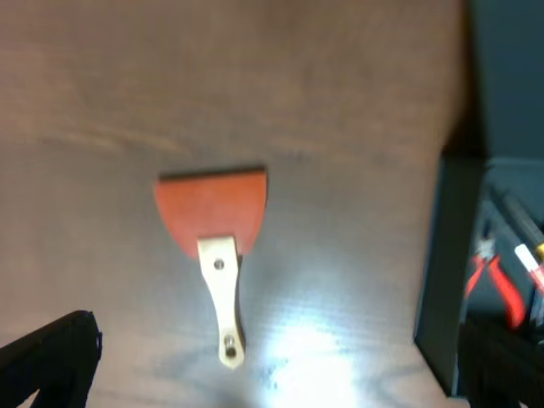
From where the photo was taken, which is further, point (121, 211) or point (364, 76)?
point (121, 211)

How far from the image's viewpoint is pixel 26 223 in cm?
34.9

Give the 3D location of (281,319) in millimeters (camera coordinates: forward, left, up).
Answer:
(355, -10, -111)

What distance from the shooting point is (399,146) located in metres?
0.322

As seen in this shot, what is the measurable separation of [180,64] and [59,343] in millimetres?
284

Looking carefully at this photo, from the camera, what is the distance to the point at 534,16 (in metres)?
0.275

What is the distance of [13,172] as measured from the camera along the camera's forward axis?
1.118ft

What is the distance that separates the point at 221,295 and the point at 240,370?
0.288ft

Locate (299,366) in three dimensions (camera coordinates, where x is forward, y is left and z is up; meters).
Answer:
(0.363, -0.028, -0.161)

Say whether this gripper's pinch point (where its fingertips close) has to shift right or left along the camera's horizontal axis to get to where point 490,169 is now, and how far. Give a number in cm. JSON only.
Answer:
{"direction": "right", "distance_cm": 14.8}

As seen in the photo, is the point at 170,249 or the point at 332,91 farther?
the point at 170,249

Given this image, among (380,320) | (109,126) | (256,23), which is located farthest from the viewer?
(380,320)

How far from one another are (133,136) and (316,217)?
0.590ft

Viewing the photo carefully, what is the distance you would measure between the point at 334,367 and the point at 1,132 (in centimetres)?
38.2

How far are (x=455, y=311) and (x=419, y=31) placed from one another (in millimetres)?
230

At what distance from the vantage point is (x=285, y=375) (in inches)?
14.37

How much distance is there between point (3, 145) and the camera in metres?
0.337

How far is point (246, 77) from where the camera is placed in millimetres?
318

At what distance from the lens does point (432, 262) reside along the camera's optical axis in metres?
0.330

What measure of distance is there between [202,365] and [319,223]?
18.4 cm

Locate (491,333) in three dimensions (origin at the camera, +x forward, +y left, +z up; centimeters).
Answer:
(8.1, -4.9, -2.9)

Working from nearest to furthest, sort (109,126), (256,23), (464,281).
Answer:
(464,281)
(256,23)
(109,126)

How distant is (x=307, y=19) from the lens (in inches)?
12.11

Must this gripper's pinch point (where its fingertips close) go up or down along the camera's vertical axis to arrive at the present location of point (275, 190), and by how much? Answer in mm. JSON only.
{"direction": "up", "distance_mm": 46}

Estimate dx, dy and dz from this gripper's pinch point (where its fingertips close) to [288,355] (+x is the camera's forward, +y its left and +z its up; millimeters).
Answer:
(266, -15, -115)

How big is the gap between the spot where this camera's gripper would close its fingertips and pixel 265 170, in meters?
0.244

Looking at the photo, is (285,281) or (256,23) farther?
(285,281)
